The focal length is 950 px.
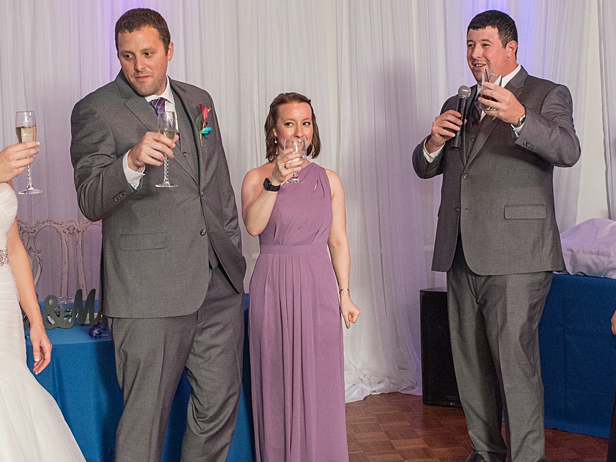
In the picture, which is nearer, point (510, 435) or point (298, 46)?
point (510, 435)

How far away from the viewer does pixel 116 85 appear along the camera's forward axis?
10.0 ft

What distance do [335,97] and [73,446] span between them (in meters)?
3.41

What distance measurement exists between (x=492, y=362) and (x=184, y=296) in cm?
150

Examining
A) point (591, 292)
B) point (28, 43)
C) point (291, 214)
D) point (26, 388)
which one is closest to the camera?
point (26, 388)

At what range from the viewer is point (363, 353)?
5.80 m

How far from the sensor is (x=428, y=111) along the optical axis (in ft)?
18.8

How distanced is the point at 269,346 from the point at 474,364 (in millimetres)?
909

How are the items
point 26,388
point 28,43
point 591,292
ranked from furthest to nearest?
point 28,43, point 591,292, point 26,388

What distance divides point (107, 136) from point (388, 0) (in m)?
3.10

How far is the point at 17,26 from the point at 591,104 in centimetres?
344

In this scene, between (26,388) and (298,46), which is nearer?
(26,388)

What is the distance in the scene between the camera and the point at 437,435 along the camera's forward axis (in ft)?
15.4

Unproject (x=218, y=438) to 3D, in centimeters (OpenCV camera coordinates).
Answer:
(-31, 73, 330)

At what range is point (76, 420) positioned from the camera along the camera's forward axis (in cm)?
339

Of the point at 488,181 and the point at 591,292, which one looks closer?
the point at 488,181

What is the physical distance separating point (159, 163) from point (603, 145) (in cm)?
401

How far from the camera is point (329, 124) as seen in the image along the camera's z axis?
5.79 m

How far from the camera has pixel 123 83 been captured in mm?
3057

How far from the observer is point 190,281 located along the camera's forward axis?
3.03 meters

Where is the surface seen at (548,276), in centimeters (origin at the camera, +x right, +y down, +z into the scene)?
(94, 18, 371)

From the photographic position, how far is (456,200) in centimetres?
379

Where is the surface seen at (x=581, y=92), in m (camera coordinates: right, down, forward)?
(1.67, -0.84, 5.85)
